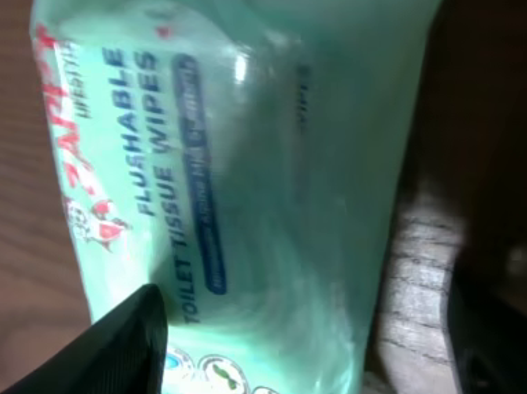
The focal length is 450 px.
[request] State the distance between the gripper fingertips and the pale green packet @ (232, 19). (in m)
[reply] approx. 0.063 meters
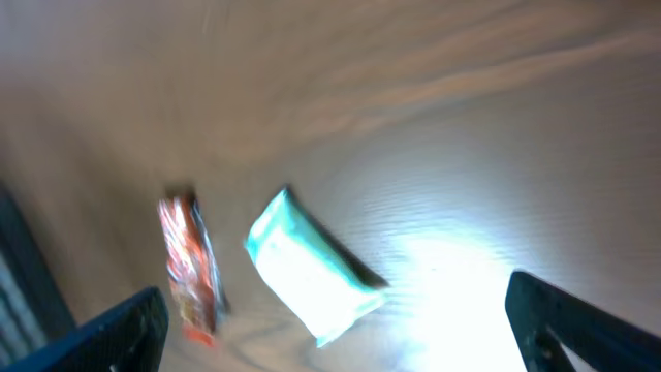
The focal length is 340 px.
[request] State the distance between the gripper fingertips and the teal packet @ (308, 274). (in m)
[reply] approx. 0.205 meters
